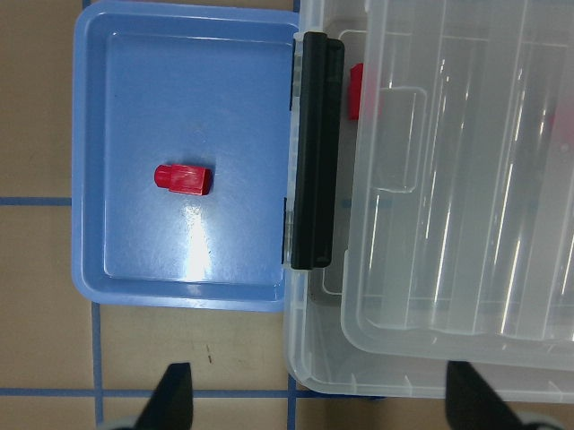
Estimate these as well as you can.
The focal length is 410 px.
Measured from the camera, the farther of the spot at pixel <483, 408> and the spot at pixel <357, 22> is the spot at pixel <357, 22>.
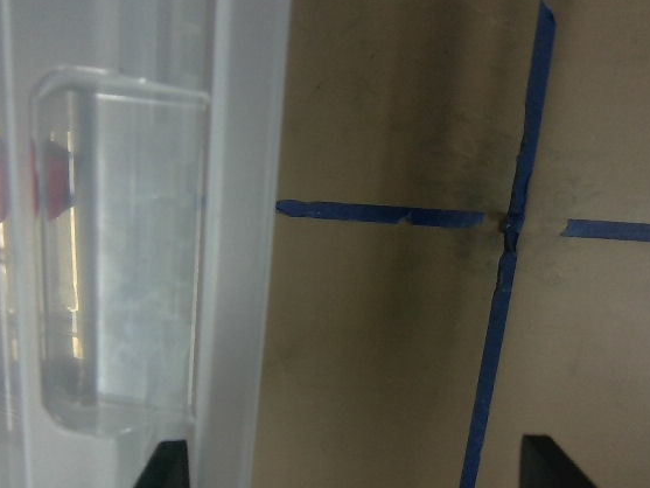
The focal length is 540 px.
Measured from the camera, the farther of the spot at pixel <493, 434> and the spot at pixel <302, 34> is the spot at pixel <493, 434>.
